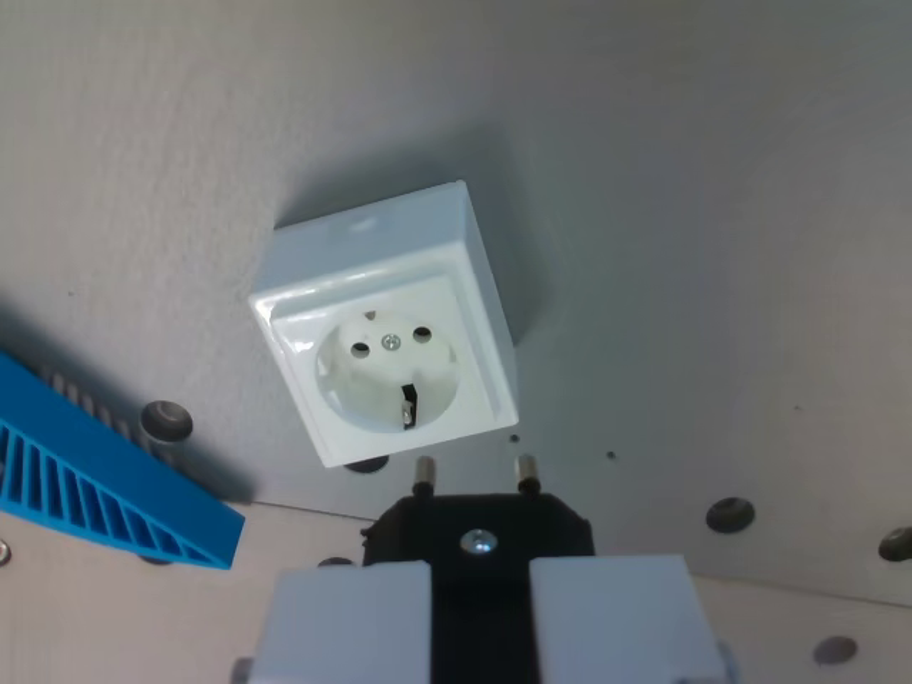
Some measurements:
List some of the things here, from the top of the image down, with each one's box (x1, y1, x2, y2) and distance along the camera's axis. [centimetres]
- white power socket: [249, 181, 519, 466], 24.3 cm
- blue plastic part: [0, 353, 244, 569], 27.8 cm

